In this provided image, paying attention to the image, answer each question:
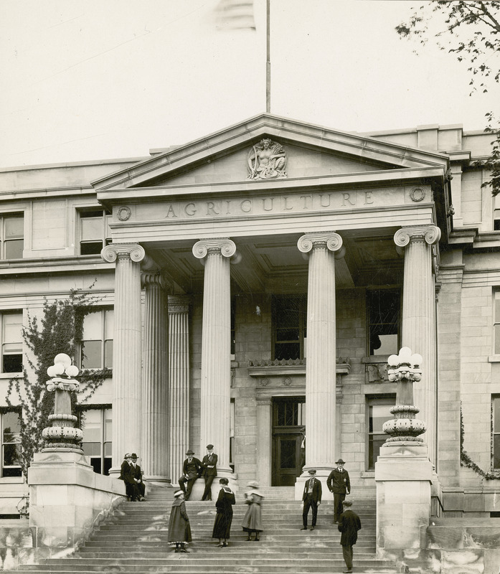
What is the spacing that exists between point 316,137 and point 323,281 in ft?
14.8

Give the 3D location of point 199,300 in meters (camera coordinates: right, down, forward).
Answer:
(-1.87, 0.49, 39.97)

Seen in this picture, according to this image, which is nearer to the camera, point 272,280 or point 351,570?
point 351,570

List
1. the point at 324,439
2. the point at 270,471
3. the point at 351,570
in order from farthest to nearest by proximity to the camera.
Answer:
1. the point at 270,471
2. the point at 324,439
3. the point at 351,570

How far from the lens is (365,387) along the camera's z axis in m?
38.5

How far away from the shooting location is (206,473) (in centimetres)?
3206

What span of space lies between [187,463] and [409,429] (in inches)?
301

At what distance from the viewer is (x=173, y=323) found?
130 ft

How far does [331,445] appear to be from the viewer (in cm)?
3266

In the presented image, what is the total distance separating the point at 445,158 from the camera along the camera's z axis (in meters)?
33.1

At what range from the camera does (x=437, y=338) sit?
127 ft

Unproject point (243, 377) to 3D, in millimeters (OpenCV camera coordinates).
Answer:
(-237, 3326, 39812)

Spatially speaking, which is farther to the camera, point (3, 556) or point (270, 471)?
point (270, 471)

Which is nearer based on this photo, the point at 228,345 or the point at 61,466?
the point at 61,466

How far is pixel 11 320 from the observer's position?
43.4 metres

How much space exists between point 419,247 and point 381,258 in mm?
5312

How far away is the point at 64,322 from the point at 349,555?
2012 cm

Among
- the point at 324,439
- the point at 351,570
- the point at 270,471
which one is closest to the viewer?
the point at 351,570

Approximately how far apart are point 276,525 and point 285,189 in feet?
35.7

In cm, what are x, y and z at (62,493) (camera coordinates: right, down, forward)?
(-486, 536, 2822)

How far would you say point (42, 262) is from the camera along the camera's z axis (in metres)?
42.8

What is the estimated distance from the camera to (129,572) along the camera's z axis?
87.2 ft

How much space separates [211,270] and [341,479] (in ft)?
28.8
